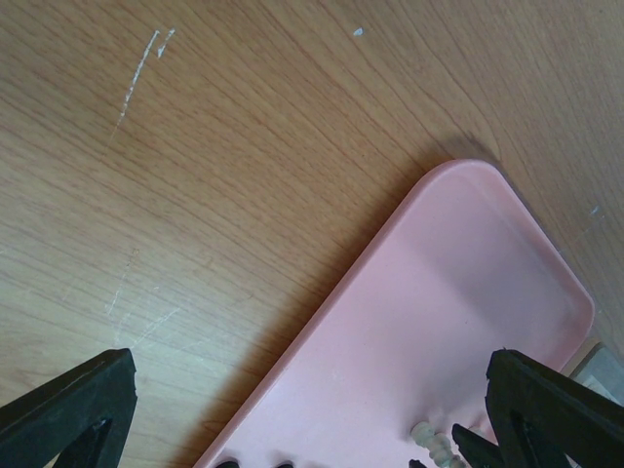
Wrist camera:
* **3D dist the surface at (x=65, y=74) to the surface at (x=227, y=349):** 12.8cm.
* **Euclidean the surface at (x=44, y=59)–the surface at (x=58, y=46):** 0.6cm.
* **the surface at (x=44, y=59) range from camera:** 11.6cm.
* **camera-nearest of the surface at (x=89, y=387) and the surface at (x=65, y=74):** The surface at (x=89, y=387).
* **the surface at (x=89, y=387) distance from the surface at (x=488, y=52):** 20.1cm.
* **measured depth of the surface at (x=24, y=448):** 6.1cm.
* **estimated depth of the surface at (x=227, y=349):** 18.2cm.
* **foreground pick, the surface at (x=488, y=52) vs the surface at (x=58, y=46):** The surface at (x=58, y=46).
